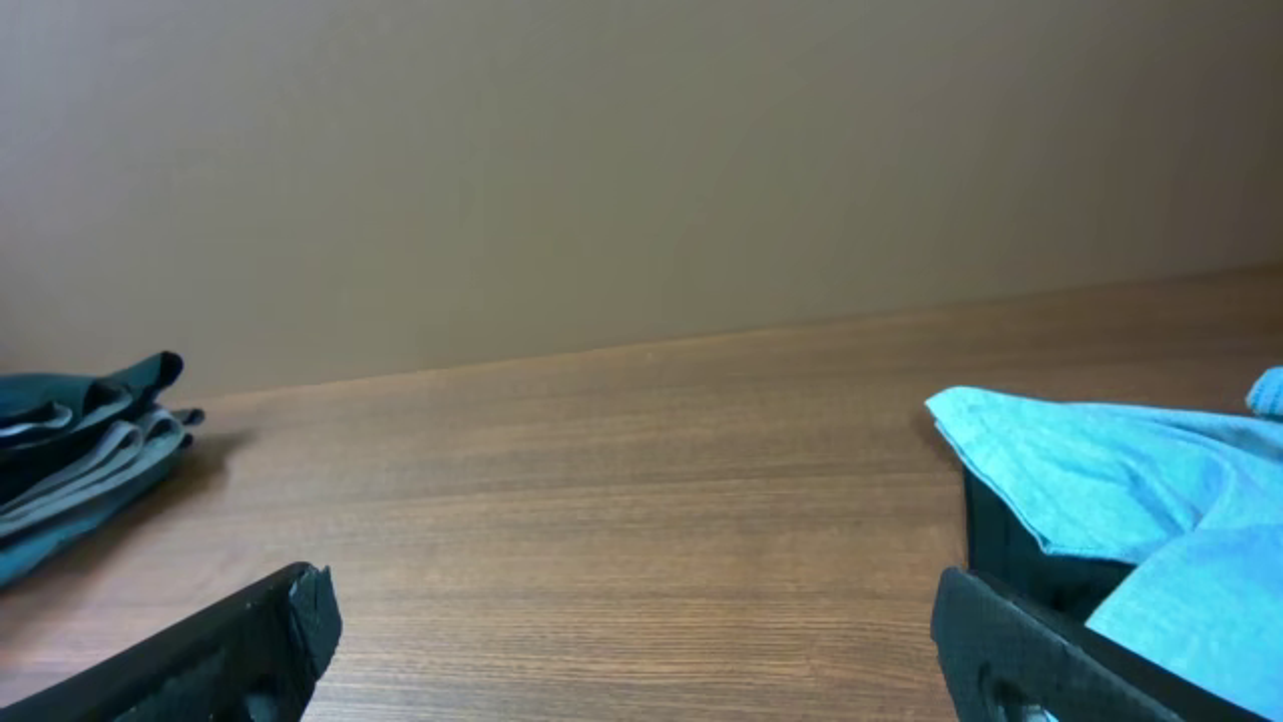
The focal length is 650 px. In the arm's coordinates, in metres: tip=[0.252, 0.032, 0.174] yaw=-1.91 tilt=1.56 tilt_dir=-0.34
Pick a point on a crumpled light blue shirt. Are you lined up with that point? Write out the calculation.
Crumpled light blue shirt: pixel (1125, 482)
Going straight down, the gripper lands: below the image
Gap right in the image ≈ 0.221 m
Gap up in the image ≈ 0.205 m
Image right, in the arm's axes = (cos(yaw), sin(yaw)) = (cos(-1.91), sin(-1.91)) = (-0.333, -0.943)
Image up, in the arm's axes = (-sin(yaw), cos(yaw)) = (0.943, -0.333)
Move = gap right × image right + gap up × image up = 0.221 × (-0.333, -0.943) + 0.205 × (0.943, -0.333) = (0.120, -0.277) m
Goal = tip + move = (0.252, 0.032) + (0.120, -0.277) = (0.372, -0.245) m
Distance to move = √(0.120² + (-0.277)²) = 0.302 m
Lined up (within 0.02 m)? 0.302 ≥ 0.02, so no
